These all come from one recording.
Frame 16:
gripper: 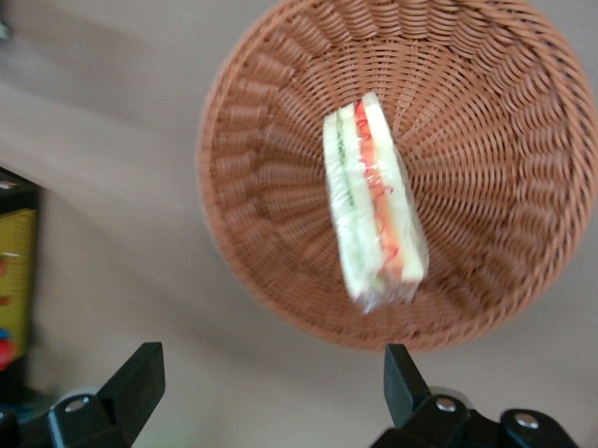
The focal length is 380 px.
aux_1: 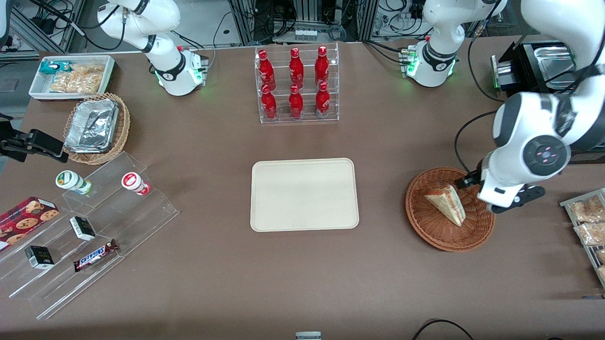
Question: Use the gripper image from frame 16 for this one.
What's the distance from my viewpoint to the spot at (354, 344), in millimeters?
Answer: 329 millimeters

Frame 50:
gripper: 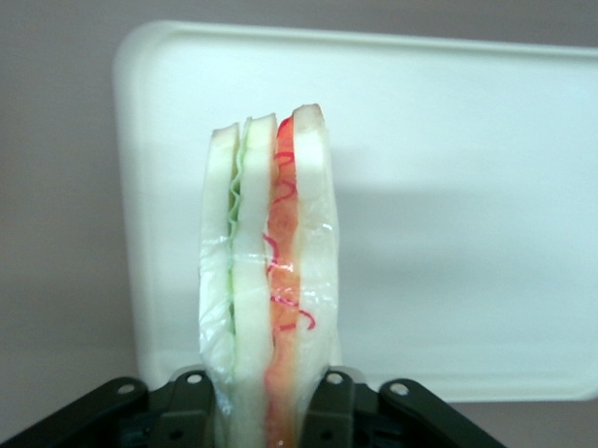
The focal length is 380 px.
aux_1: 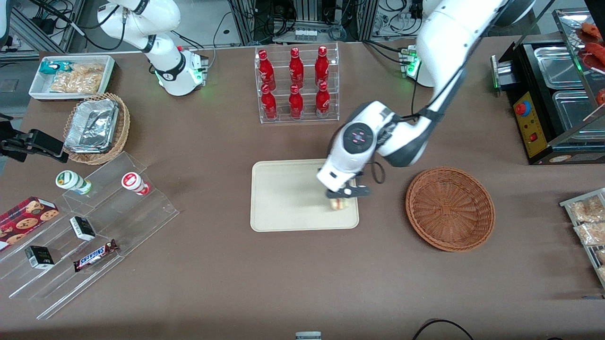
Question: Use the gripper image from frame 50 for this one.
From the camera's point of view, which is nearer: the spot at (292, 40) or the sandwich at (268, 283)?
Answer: The sandwich at (268, 283)

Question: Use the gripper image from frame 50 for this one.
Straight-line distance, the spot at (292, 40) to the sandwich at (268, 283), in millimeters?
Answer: 182 millimeters

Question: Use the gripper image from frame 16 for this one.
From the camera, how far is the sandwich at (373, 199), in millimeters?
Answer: 243 millimeters

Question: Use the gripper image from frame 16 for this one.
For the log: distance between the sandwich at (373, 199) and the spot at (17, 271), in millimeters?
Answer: 442 millimeters

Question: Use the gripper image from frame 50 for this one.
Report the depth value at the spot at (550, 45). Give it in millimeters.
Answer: 241 millimeters

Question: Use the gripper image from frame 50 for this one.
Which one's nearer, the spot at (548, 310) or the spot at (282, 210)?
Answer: The spot at (282, 210)

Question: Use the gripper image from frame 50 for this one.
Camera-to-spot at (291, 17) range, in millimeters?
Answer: 231 millimeters

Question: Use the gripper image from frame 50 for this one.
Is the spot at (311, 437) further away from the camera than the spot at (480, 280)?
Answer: No

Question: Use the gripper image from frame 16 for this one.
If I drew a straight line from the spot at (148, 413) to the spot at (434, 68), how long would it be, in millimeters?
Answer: 294 millimeters

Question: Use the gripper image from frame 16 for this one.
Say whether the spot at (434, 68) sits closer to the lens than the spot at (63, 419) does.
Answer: No

